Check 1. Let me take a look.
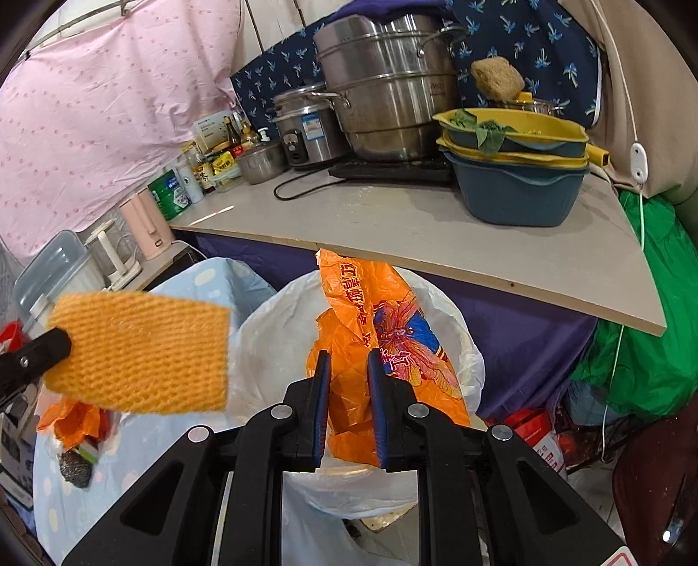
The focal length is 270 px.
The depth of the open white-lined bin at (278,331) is 33 cm.
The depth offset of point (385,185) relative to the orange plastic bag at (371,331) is 38 cm.
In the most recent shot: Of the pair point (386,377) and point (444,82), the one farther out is point (444,82).
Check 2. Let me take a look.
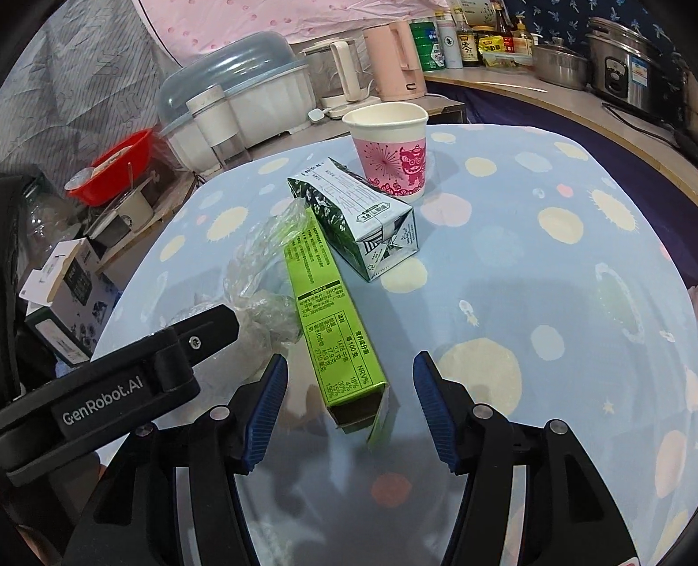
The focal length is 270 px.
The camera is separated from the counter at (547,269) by 16 cm.
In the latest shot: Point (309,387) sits 15 cm from the camera.
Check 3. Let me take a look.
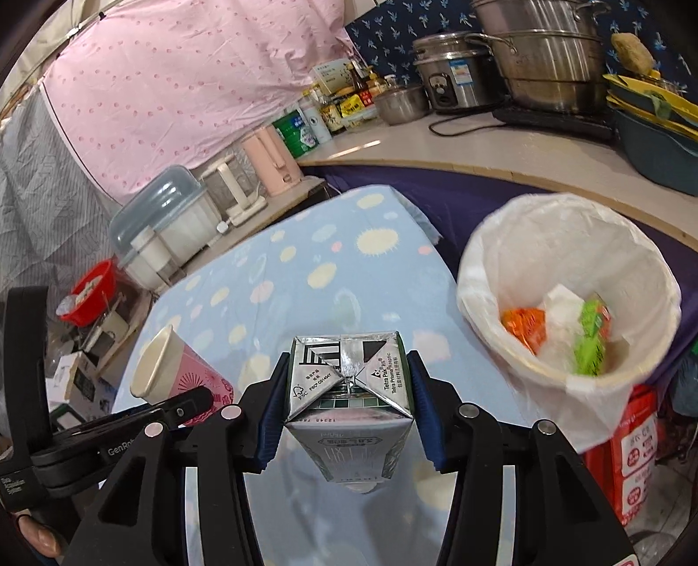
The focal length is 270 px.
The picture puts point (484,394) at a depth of 19 cm.
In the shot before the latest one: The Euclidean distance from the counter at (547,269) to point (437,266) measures 8 cm.
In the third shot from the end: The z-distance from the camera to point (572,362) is 36 cm.
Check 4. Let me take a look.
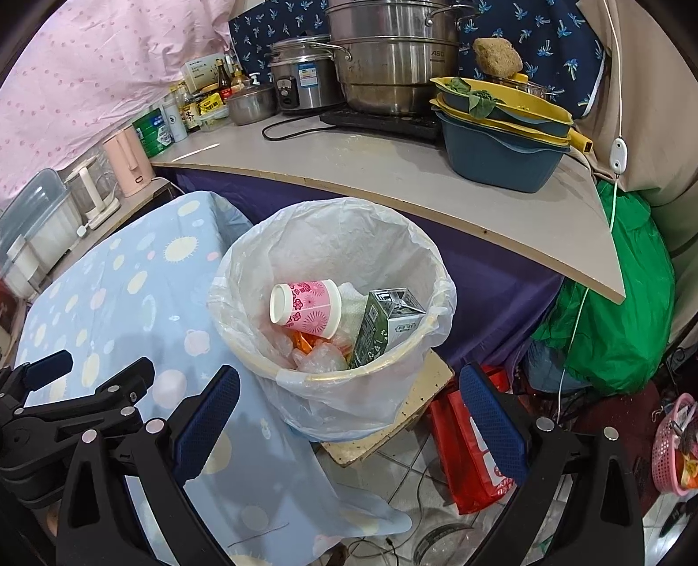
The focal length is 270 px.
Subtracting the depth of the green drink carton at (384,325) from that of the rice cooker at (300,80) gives 35 cm.
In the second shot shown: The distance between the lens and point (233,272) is 16 cm.
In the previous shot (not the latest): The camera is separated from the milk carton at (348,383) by 9 cm.
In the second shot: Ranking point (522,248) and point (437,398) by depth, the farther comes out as point (522,248).
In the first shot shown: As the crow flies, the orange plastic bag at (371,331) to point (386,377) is 5 cm.
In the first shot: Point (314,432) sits 7 cm from the camera.
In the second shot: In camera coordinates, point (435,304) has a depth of 17 cm.
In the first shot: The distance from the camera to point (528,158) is 23 cm.
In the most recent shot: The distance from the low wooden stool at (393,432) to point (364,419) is 21 cm.
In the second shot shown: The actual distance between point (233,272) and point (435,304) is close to 13 cm.
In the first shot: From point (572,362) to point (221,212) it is 93 cm.
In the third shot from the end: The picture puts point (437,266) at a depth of 18 cm.
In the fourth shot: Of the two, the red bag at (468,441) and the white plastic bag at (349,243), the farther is the red bag.
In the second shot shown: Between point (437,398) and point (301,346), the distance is 11 cm.
